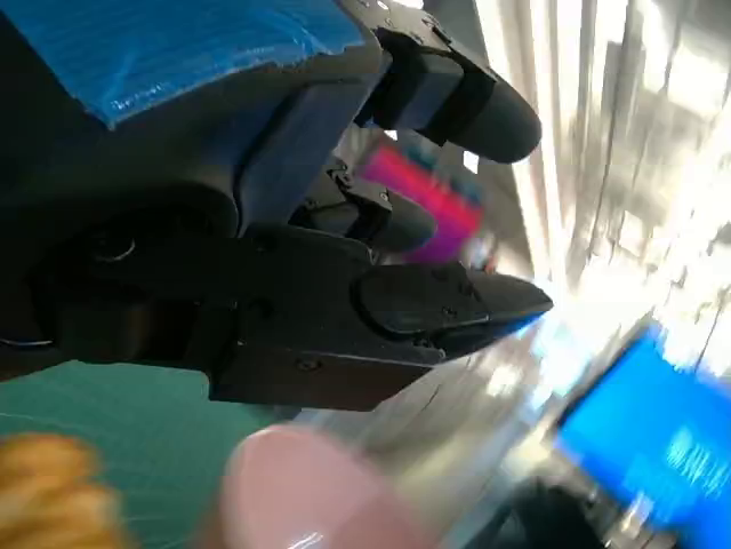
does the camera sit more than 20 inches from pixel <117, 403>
No
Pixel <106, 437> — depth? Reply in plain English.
Roughly 11.9 inches.
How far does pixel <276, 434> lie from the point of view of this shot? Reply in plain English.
Close to 10.7 inches.
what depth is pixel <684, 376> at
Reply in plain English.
Around 38.5 inches.
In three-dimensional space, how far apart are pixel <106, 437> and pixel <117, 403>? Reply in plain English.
That's roughly 1.5 inches.
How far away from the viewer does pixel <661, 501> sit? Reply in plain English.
40.0 inches, roughly.
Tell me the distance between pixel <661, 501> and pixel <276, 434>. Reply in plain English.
Around 44.4 inches.
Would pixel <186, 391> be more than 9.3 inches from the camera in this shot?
Yes
